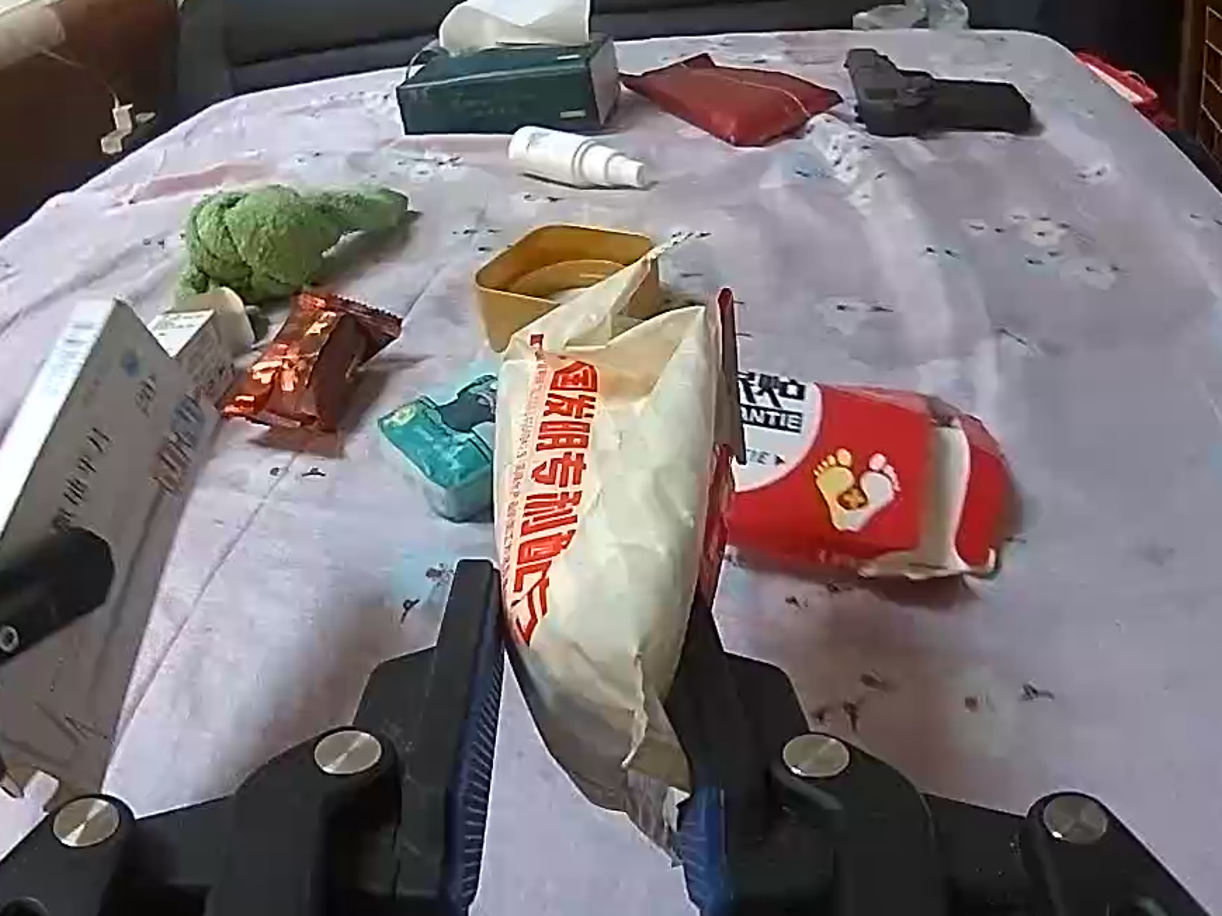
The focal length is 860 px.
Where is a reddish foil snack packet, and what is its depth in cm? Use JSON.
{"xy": [318, 364], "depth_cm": 32.1}
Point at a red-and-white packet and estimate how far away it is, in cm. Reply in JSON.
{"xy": [879, 483], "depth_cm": 22.2}
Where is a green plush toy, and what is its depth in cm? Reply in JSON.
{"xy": [276, 238], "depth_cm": 40.4}
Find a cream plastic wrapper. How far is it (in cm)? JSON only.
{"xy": [606, 476], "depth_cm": 11.3}
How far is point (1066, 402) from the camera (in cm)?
26.5
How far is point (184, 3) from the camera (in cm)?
182.6
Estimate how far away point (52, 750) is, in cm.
14.9
